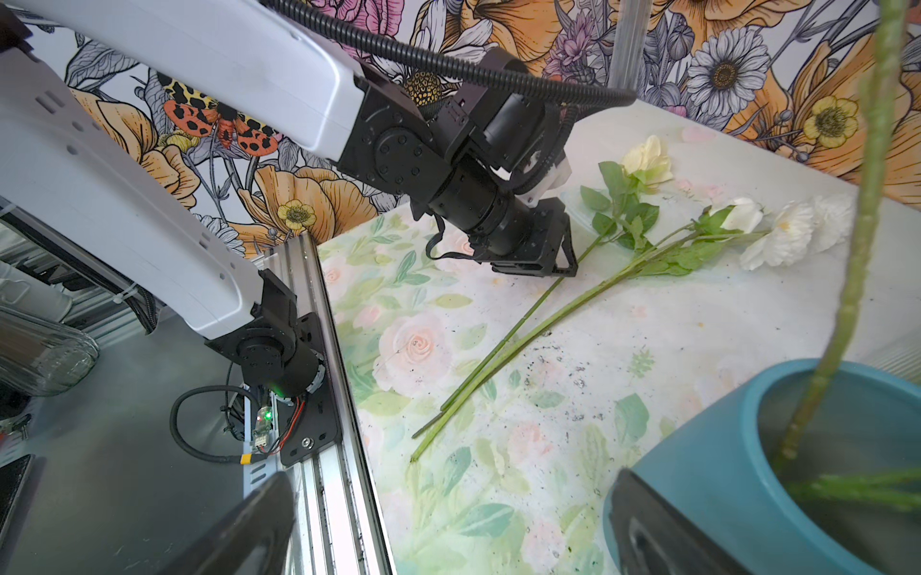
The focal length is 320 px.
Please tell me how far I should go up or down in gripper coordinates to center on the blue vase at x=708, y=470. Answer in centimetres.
2.6 centimetres down
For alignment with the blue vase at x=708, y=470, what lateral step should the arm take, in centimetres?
10.4 centimetres to the right
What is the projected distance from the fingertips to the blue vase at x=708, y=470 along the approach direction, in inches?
1.0 inches
